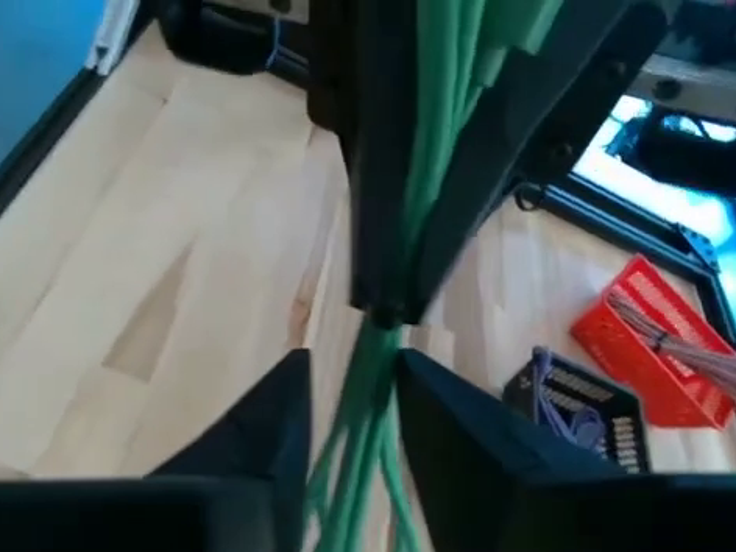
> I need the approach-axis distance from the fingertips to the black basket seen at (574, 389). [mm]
around 272 mm
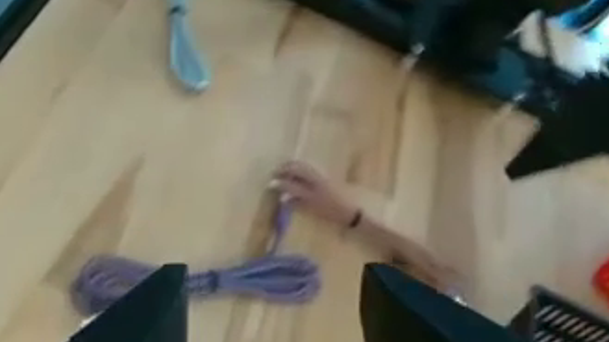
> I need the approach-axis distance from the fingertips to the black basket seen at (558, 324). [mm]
around 260 mm
